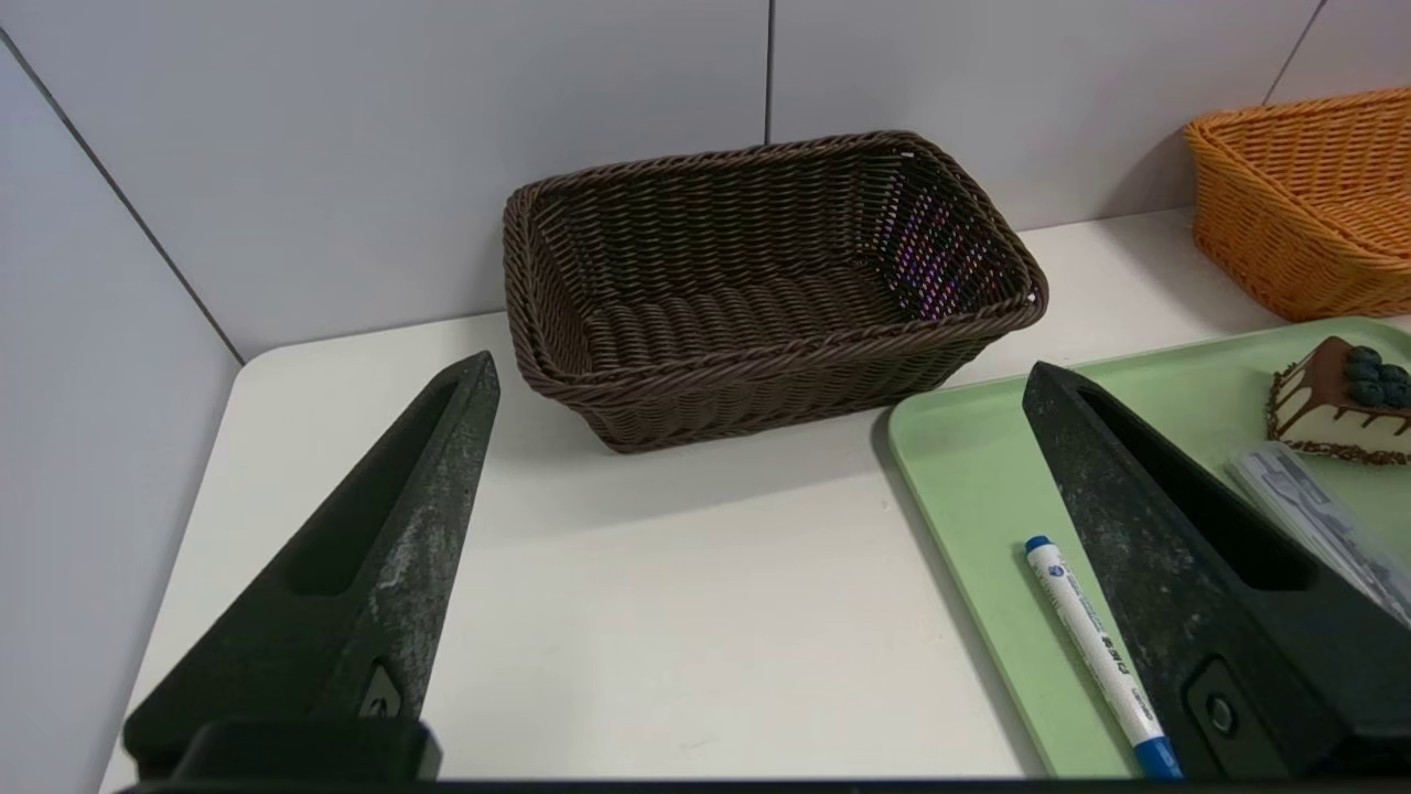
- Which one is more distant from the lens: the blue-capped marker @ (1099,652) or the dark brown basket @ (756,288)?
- the dark brown basket
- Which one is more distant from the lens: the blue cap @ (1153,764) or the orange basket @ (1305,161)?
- the orange basket
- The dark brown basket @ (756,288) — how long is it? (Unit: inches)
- 11.8 in
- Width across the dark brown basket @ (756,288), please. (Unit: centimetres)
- 19.0 cm
